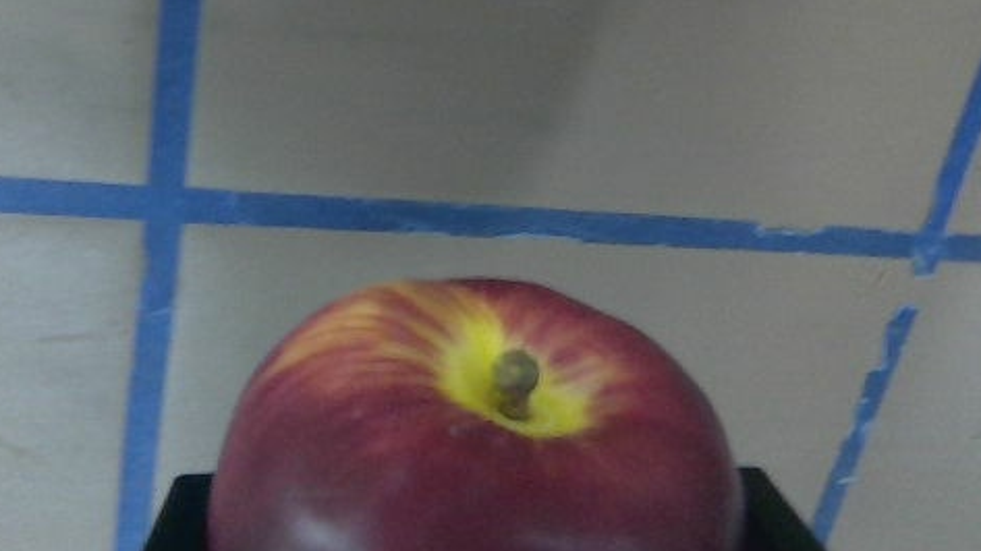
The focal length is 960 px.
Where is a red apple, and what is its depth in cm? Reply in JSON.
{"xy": [473, 467], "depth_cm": 12.2}
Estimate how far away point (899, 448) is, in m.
0.34
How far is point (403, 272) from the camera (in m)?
0.28
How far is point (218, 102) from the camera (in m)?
0.25
